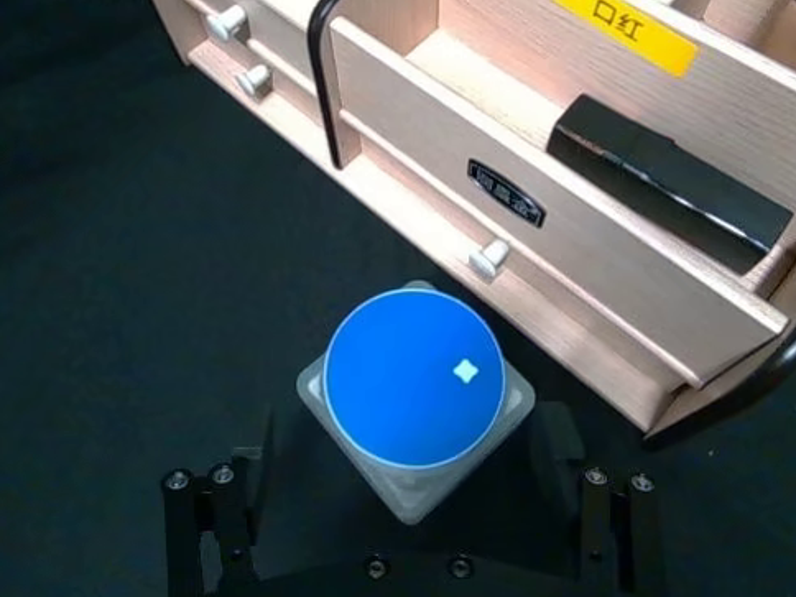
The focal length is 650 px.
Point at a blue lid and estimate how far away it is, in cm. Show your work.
Pixel: (413, 365)
Opposite edges: (324, 379), (504, 379)
Size in pixels = 504 − 324 = 180 px
Actual size ≈ 5.3 cm
Depth = focal length × actual size / size in pixels = 650 × 5.3 / 180 = 19.1 cm
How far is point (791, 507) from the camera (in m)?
0.217
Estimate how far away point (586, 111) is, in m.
0.221
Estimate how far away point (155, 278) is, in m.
0.273
